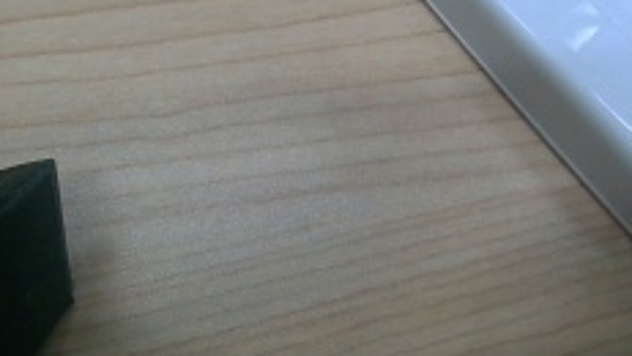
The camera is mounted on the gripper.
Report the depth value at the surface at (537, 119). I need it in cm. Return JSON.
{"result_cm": 11.5}
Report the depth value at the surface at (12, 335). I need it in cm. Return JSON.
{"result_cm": 7.2}
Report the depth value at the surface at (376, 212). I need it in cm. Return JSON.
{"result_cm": 10.7}
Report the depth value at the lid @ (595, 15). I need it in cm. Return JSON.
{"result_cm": 11.6}
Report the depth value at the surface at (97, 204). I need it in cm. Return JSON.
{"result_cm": 10.6}
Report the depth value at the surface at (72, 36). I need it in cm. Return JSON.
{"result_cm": 11.9}
